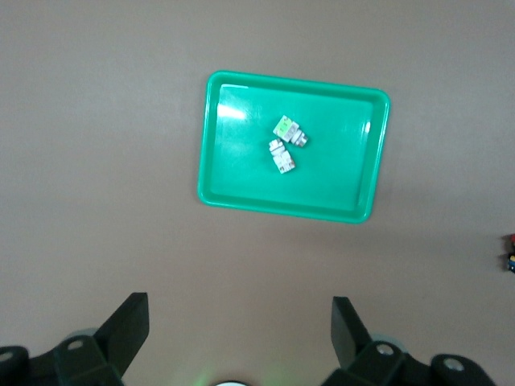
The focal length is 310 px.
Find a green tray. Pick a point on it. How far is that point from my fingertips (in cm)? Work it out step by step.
Where the fingertips would meet: pixel (240, 314), depth ≈ 16.4 cm
Green tray: pixel (342, 118), depth ≈ 59.3 cm
Forward = object depth - fingertip depth = 59.3 - 16.4 = 42.9 cm
Right of the fingertips ≈ 16.7 cm
Down from the fingertips ≈ -21.1 cm
Straight-line distance = √(forward² + right² + down²) = √(42.9² + 16.7² + (-21.1)²) = 50.6 cm
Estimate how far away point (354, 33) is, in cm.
56.7
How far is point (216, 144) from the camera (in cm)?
60.7
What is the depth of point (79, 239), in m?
0.646
